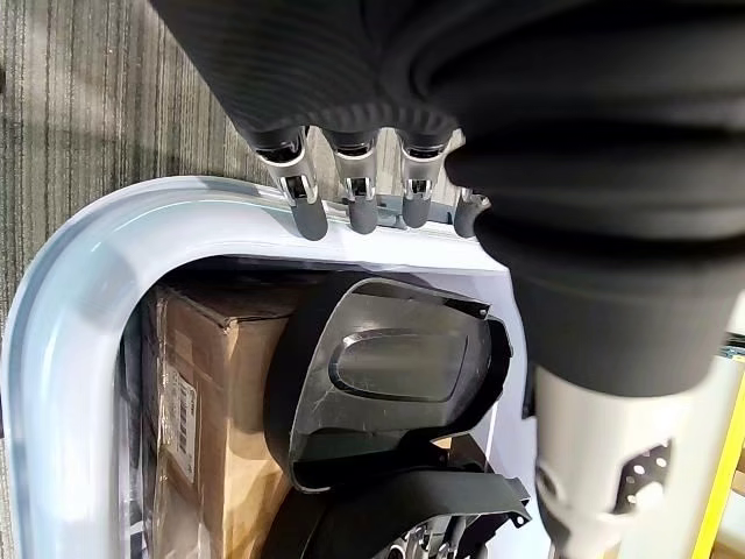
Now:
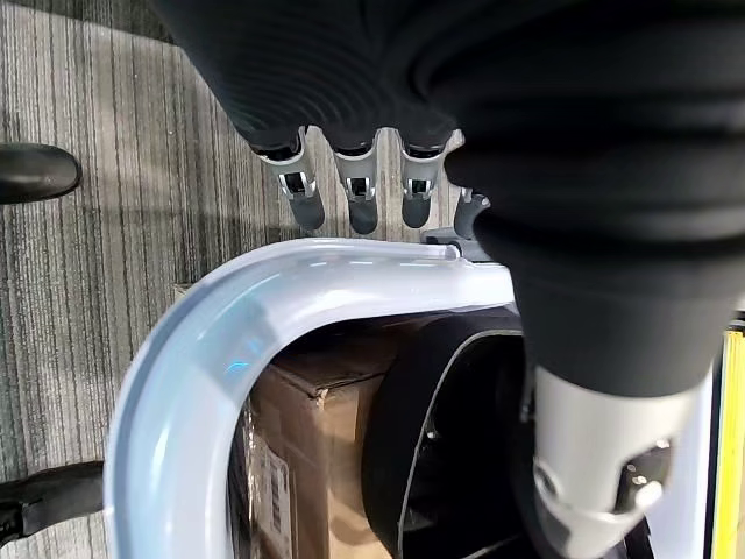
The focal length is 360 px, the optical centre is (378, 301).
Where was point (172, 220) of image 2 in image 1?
[104, 147]
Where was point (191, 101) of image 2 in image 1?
[138, 21]
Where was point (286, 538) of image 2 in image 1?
[190, 457]
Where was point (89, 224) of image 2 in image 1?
[9, 138]
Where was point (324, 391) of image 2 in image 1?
[232, 322]
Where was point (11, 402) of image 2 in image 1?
out of view
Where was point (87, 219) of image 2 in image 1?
[8, 132]
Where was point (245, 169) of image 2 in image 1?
[191, 104]
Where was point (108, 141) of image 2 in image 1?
[39, 50]
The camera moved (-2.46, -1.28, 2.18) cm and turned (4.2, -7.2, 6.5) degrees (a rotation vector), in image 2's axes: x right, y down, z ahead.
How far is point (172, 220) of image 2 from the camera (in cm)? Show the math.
In image 1: (104, 147)
Lens distortion: small
Corrected for the turn = (104, 147) rotated by (-4.2, 7.2, -6.5) degrees = (163, 214)
Shift in x = 163 - 172 = -9 px, too small to triangulate
Depth by eye: about 46.0 cm
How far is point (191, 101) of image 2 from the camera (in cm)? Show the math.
In image 1: (138, 21)
Lens distortion: small
Corrected for the turn = (138, 21) rotated by (-4.2, 7.2, -6.5) degrees = (183, 102)
Shift in x = 183 - 191 = -8 px, too small to triangulate
Depth by eye: about 46.7 cm
